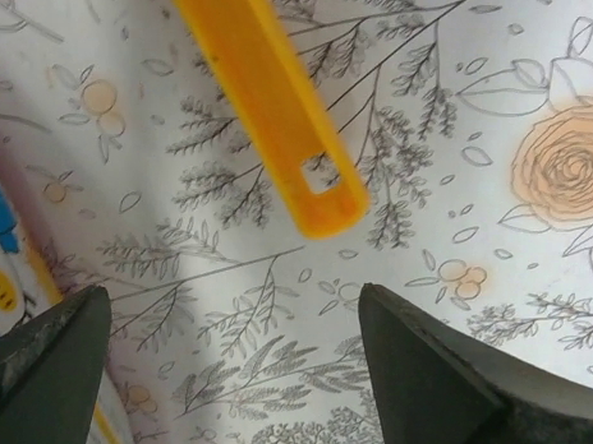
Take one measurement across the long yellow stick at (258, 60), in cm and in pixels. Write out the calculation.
True size ≈ 2.3 cm
Edge pixels: (218, 82), (292, 43)
Size in the image = √((292 − 218)² + (82 − 43)²) = 84 px
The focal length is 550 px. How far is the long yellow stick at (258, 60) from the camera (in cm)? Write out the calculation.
Depth = focal length × true size / size in the image = 550 × 2.3 / 84 = 15.1 cm
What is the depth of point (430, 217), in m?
0.188
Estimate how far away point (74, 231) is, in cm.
21.5
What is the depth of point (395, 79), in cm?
17.1
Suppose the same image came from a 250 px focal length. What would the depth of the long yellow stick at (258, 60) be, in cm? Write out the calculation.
Depth = focal length × true size / size in the image = 250 × 2.3 / 84 = 6.8 cm
